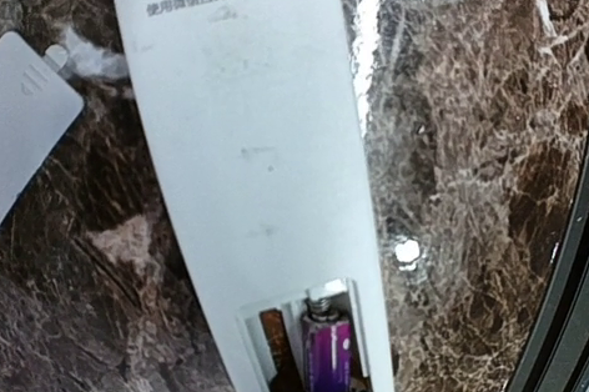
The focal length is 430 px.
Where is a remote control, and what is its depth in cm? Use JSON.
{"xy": [243, 131], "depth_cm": 6.6}
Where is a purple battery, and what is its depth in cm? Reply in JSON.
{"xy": [328, 362], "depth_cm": 8.2}
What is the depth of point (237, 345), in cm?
7.8
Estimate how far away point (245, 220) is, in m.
0.071
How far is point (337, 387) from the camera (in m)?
0.084
